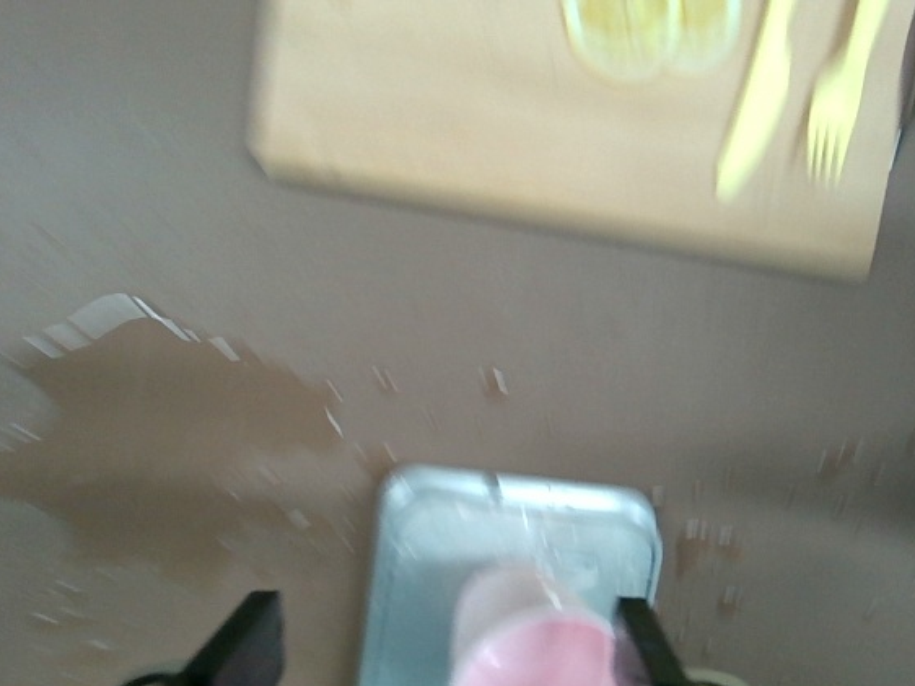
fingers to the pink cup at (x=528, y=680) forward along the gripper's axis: 2.1 in
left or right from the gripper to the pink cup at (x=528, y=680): Right
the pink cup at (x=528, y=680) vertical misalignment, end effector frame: Down 1.6 in
